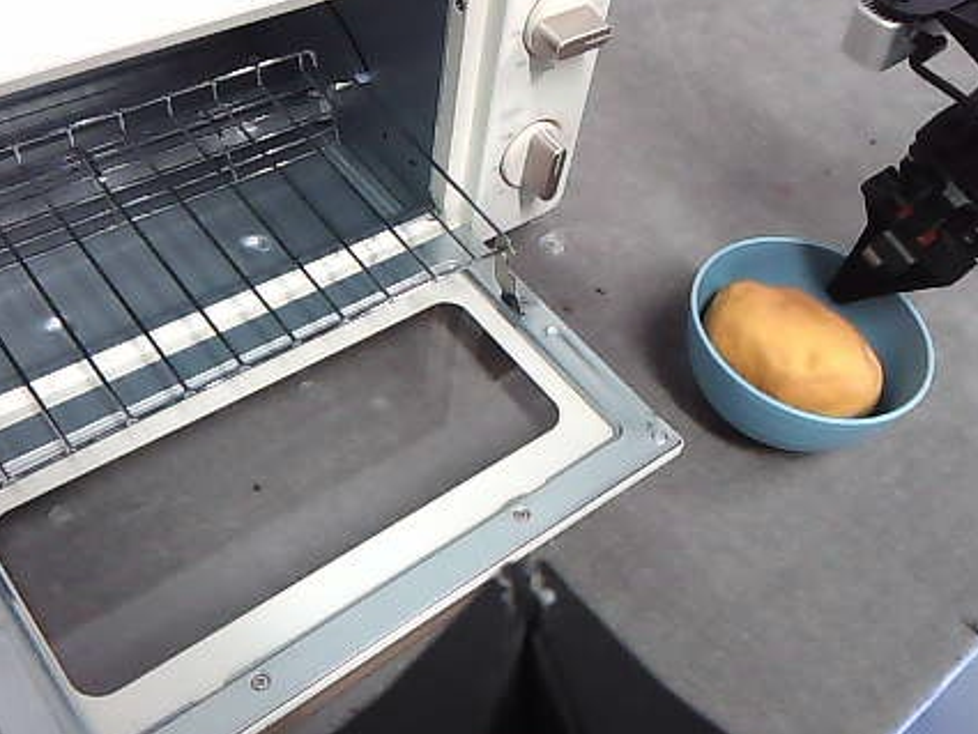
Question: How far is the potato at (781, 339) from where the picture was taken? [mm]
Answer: around 494 mm

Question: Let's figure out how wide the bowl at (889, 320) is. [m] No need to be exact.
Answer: around 0.12 m

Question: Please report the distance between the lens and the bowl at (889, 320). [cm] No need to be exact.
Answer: around 52 cm

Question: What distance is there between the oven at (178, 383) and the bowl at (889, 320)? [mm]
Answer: around 339 mm

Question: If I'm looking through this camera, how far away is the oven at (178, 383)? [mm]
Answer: around 456 mm

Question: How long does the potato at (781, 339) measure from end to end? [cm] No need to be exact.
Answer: around 9 cm

